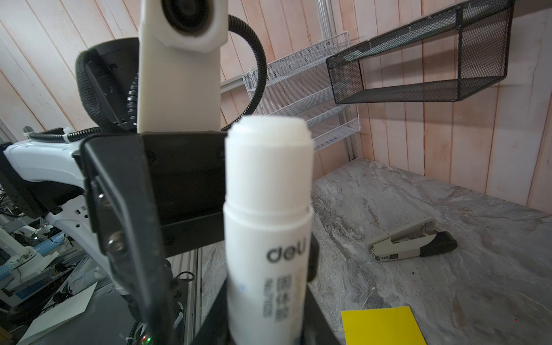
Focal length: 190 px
end effector to the grey stapler seen at <388, 249> axial (cm): 21.5
lateral gap to the grey stapler seen at <388, 249> (cm): right: 25.9
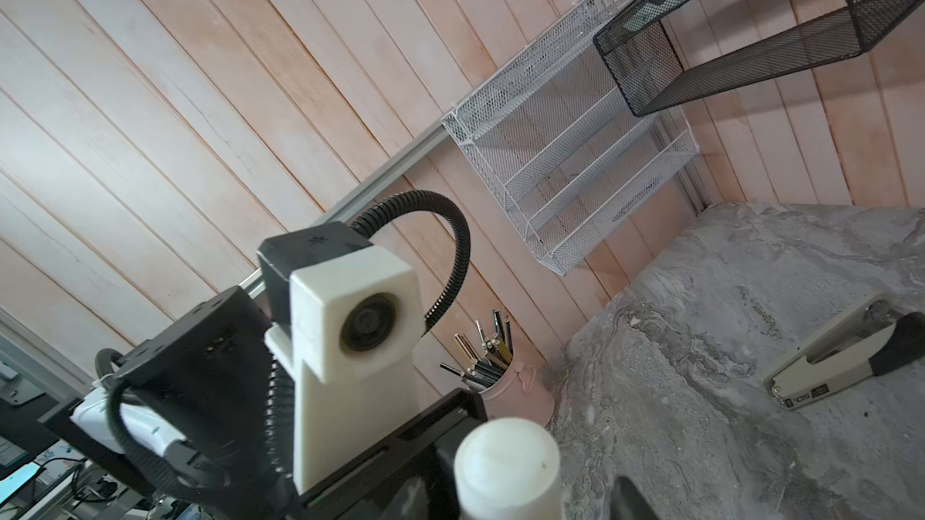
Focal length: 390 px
end effector to the stapler seen at <873, 339> axial (cm): 24.6
lateral gap to the stapler seen at <873, 339> (cm): right: 34.9
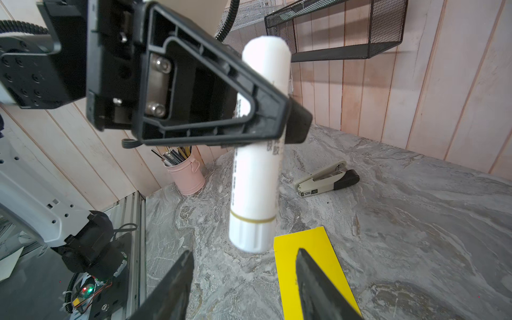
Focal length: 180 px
end effector to the grey stapler seen at <333, 177> axial (cm): 30.7
lateral gap to the white glue stick seen at <267, 56> (cm): right: 1.1
